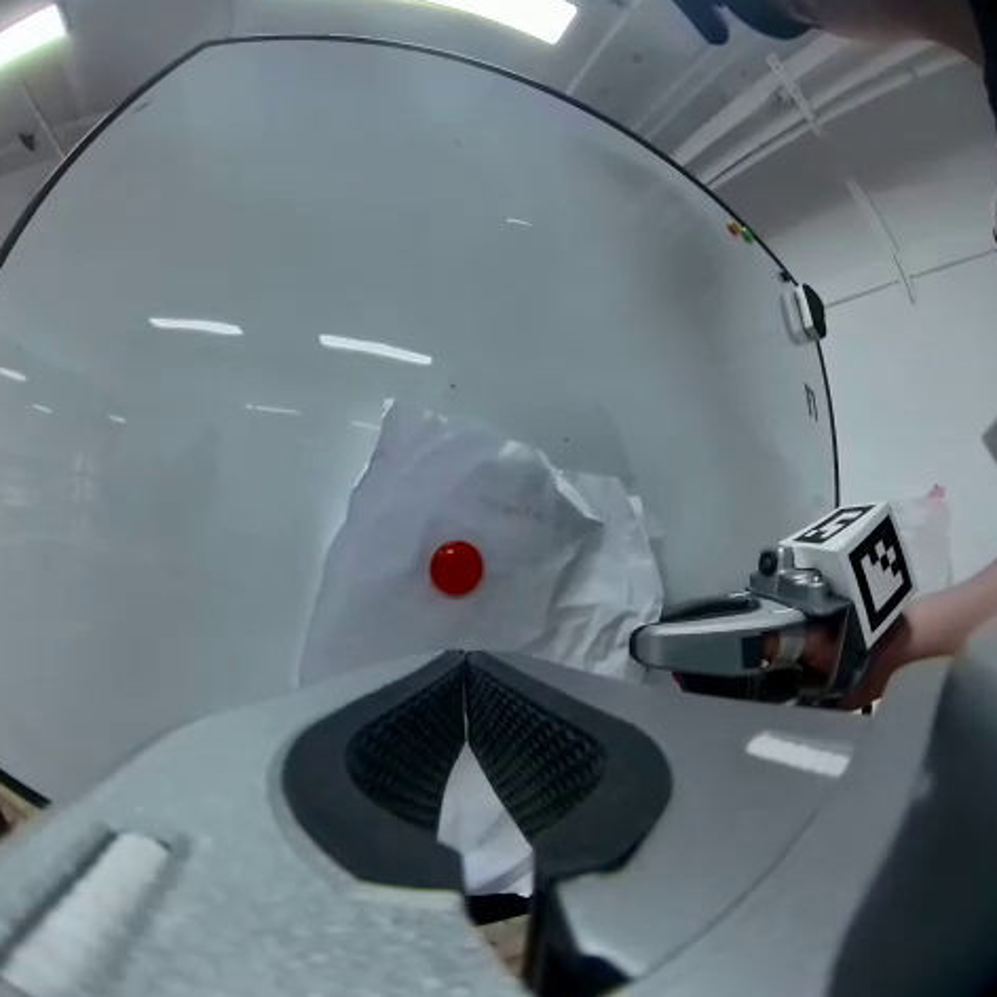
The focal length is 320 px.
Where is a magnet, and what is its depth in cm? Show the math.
Location: (455, 569)
Edge pixels: (456, 541), (456, 596)
Span in pixels = 596 - 541 = 55 px
True span ≈ 3.1 cm
Depth = focal length * true span / span in pixels = 320 * 3.1 / 55 = 18.0 cm
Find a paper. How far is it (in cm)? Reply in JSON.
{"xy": [516, 539], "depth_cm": 18.8}
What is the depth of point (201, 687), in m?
0.133
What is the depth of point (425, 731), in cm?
7.8
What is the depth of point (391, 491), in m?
0.170
